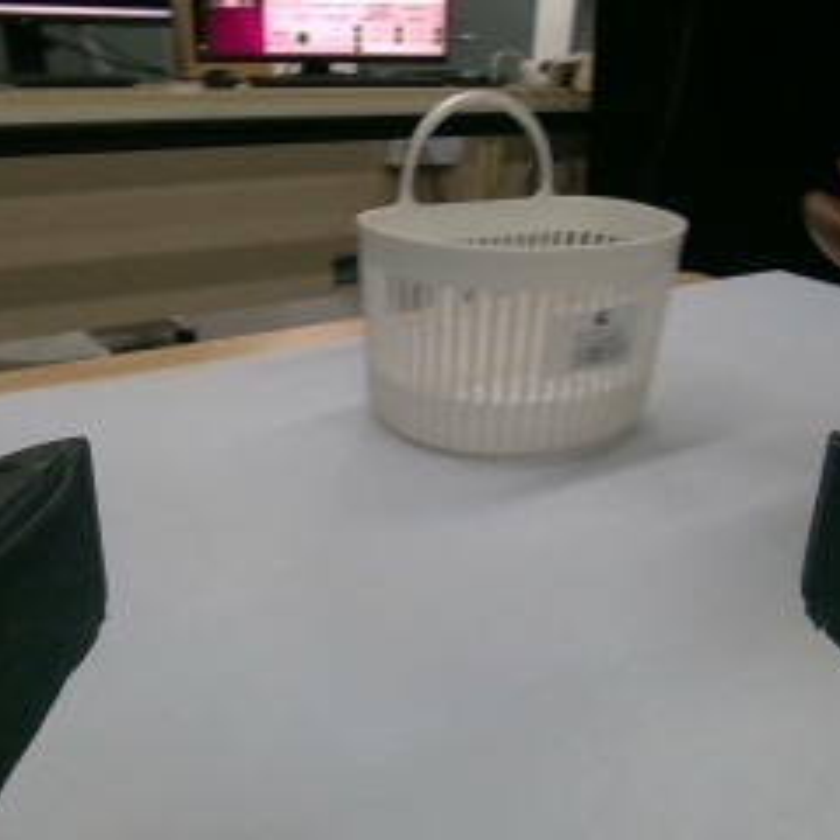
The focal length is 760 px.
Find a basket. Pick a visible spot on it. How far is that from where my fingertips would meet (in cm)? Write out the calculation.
Where the fingertips would meet: at (436, 470), depth ≈ 11.4 cm
Basket: at (523, 316), depth ≈ 32.2 cm
Ahead = object depth − fingertip depth = 32.2 − 11.4 = 20.8 cm
Right of the fingertips ≈ 5.4 cm
Down from the fingertips ≈ -5.1 cm
Straight-line distance = √(ahead² + right² + down²) = √(20.8² + 5.4² + (-5.1)²) = 22.1 cm
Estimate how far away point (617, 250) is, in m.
0.32
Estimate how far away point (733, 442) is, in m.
0.38
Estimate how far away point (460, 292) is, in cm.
31.9
